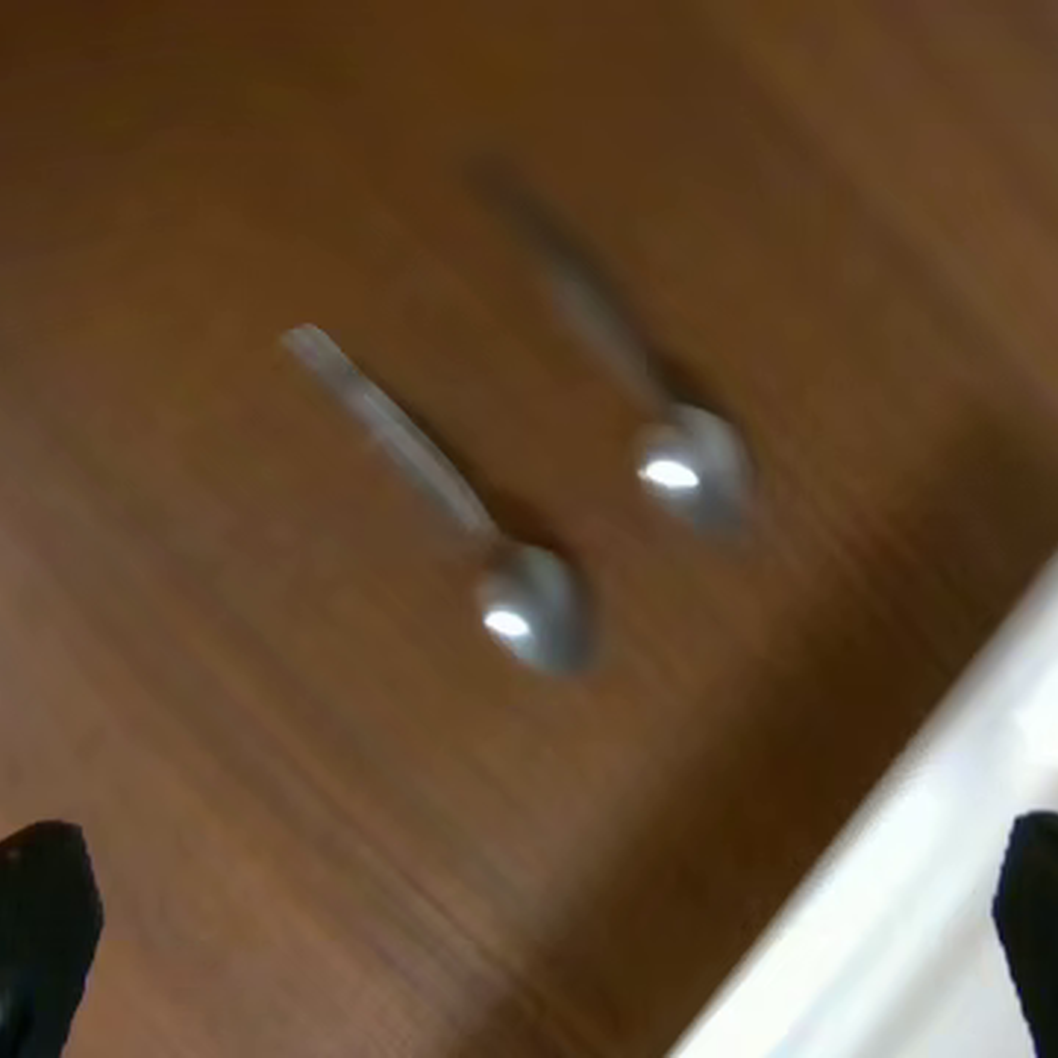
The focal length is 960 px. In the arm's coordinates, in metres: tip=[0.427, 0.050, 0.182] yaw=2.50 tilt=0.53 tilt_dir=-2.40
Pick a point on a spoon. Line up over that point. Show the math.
Spoon: pixel (530, 598)
Going straight down, the gripper lands at: (481, 682)
Gap right in the image ≈ 0.014 m
Gap up in the image ≈ 0.025 m
Image right, in the arm's axes = (cos(yaw), sin(yaw)) = (cos(2.50), sin(2.50)) = (-0.801, 0.598)
Image up, in the arm's axes = (-sin(yaw), cos(yaw)) = (-0.598, -0.801)
Move = gap right × image right + gap up × image up = 0.014 × (-0.801, 0.598) + 0.025 × (-0.598, -0.801) = (-0.026, -0.012) m
New position = tip + move = (0.427, 0.050) + (-0.026, -0.012) = (0.401, 0.038) m
Distance to move = √((-0.026)² + (-0.012)²) = 0.029 m
Lined up to begin with (within 0.02 m)? 0.029 ≥ 0.02, so no
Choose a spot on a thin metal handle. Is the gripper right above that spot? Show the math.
Thin metal handle: pixel (424, 465)
Going straight down, the gripper lands at: (481, 682)
Gap right in the image ≈ -0.018 m
Gap up in the image ≈ 0.065 m
Image right, in the arm's axes = (cos(yaw), sin(yaw)) = (cos(2.50), sin(2.50)) = (-0.801, 0.598)
Image up, in the arm's axes = (-sin(yaw), cos(yaw)) = (-0.598, -0.801)
Move = gap right × image right + gap up × image up = -0.018 × (-0.801, 0.598) + 0.065 × (-0.598, -0.801) = (-0.024, -0.063) m
New position = tip + move = (0.427, 0.050) + (-0.024, -0.063) = (0.403, -0.013) m
Distance to move = √((-0.024)² + (-0.063)²) = 0.067 m
Lined up (within 0.02 m)? 0.067 ≥ 0.02, so no
